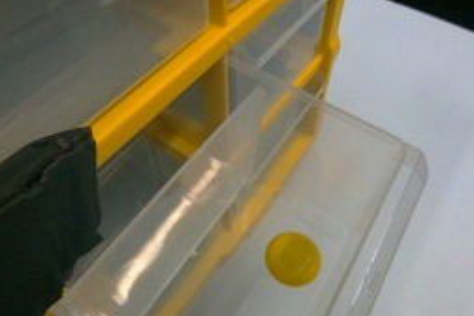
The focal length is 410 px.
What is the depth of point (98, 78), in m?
0.13
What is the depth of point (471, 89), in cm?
47.2
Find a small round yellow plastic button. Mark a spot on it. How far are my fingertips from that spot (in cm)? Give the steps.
Where the fingertips would meet: at (296, 157), depth ~ 11.4 cm
Small round yellow plastic button: at (292, 258), depth ~ 20.5 cm
Ahead = object depth - fingertip depth = 20.5 - 11.4 = 9.1 cm
Right of the fingertips ~ 0.6 cm
Down from the fingertips ~ 5.7 cm
Total distance = sqrt(ahead**2 + right**2 + down**2) = sqrt(9.1**2 + 0.6**2 + 5.7**2) = 10.8 cm
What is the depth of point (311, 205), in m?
0.22
